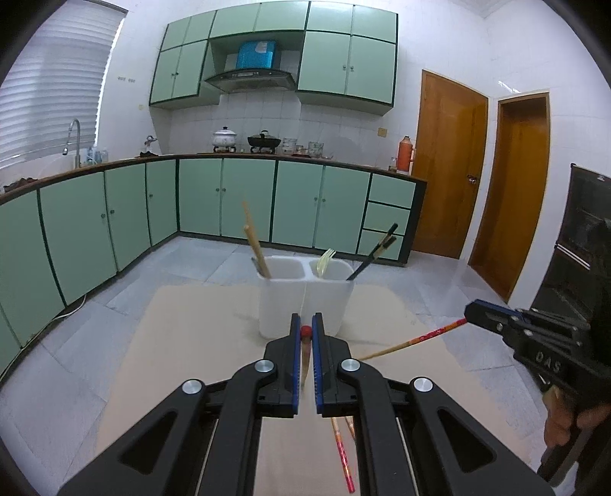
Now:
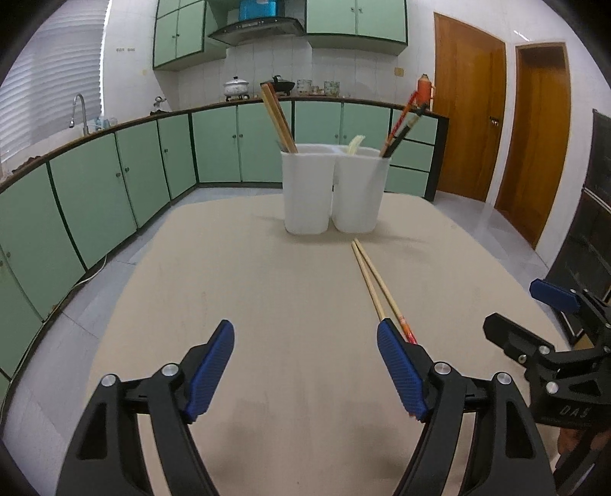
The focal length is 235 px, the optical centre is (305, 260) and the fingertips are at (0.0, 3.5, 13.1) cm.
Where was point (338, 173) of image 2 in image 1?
[307, 294]
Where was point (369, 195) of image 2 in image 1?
[334, 309]
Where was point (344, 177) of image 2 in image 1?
[312, 296]
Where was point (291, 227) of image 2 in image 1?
[264, 333]
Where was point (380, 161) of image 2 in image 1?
[346, 285]
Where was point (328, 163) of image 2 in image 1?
[299, 287]
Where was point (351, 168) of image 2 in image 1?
[320, 290]
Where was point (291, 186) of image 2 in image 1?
[265, 304]
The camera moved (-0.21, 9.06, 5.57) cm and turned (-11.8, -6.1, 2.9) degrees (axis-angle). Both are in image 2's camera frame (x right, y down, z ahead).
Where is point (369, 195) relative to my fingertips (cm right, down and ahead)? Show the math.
Match in image 1: (334, 309)
Lens distortion: too large to triangulate
Estimated depth ≈ 30.8 cm
Right of the camera ≈ 8.8 cm
Down from the camera ≈ -9.0 cm
From the fingertips = (right, down, depth) − fingertips = (8.8, -9.0, 30.8) − (0.0, 3.5, 13.1) = (8.8, -12.5, 17.7) cm
If I closed now, would that point be between the fingertips? no
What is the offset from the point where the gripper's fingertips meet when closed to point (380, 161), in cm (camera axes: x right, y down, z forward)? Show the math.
Match in image 1: (346, 285)
Lens distortion: too large to triangulate
Estimated depth ≈ 27.5 cm
Right of the camera ≈ 9.8 cm
Down from the camera ≈ -12.8 cm
From the fingertips = (right, down, depth) − fingertips = (9.8, -12.8, 27.5) − (0.0, 3.5, 13.1) = (9.8, -16.3, 14.4) cm
If I closed now, would that point be between the fingertips? no
